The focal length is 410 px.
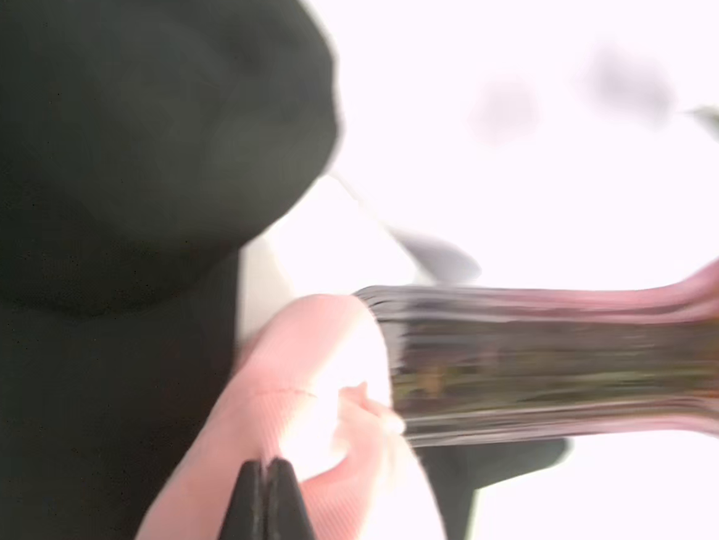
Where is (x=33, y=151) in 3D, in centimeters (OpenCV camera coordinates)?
(-8.0, -2.7, 8.7)

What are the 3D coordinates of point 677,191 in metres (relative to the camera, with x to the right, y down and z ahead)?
(0.239, -0.058, 0.380)

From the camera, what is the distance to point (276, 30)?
0.465 feet

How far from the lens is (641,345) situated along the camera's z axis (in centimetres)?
22.9

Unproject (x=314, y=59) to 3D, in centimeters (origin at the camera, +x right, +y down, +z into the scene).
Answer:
(-1.9, -7.9, 16.2)

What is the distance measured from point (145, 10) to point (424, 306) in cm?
21.4

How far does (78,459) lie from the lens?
0.13m

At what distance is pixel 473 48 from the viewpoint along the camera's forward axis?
0.26 meters

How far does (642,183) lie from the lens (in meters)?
0.37

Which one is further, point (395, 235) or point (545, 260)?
point (545, 260)

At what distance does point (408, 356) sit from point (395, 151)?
155 mm

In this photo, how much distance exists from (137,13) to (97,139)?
0.03 meters

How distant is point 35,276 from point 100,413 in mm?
58

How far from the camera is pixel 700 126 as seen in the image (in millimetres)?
320

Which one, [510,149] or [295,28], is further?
[510,149]

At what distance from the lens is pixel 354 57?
0.26 m

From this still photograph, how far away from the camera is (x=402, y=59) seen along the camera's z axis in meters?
0.27

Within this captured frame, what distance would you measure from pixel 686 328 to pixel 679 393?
29 mm

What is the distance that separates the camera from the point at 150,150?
103mm

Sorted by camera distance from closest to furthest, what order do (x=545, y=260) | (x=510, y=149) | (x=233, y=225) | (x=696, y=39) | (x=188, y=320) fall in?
(x=233, y=225), (x=188, y=320), (x=696, y=39), (x=510, y=149), (x=545, y=260)

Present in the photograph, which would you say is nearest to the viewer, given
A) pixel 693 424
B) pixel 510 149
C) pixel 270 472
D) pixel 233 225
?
pixel 270 472

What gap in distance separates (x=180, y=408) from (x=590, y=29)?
28.5 centimetres

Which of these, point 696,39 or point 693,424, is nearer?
point 693,424
